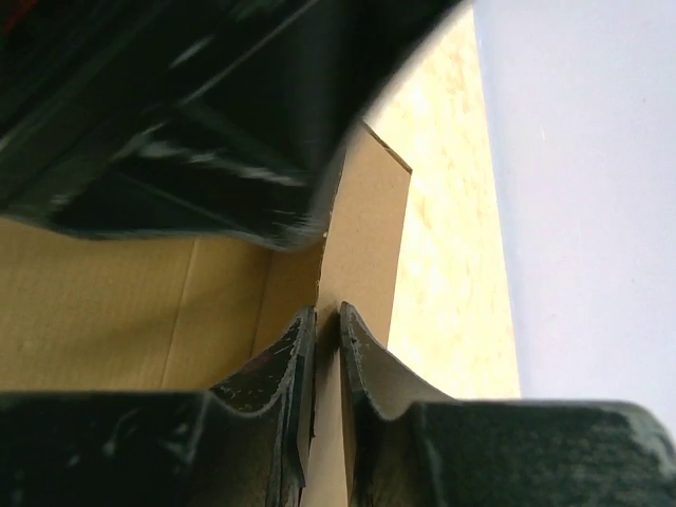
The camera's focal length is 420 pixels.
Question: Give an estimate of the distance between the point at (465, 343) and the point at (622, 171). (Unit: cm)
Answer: The real-world distance between the point at (465, 343) and the point at (622, 171) is approximately 30.5 cm.

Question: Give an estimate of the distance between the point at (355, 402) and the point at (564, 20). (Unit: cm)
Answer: The real-world distance between the point at (355, 402) and the point at (564, 20) is approximately 60.9 cm.

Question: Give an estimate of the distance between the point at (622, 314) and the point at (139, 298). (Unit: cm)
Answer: The real-world distance between the point at (622, 314) and the point at (139, 298) is approximately 63.9 cm.

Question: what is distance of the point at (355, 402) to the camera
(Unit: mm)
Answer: The point at (355, 402) lies at roughly 78 mm from the camera.

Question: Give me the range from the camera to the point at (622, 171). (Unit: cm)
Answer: The camera sees the point at (622, 171) at a depth of 52.8 cm.

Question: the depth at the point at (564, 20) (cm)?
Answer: From the lens, the point at (564, 20) is about 51.1 cm away.

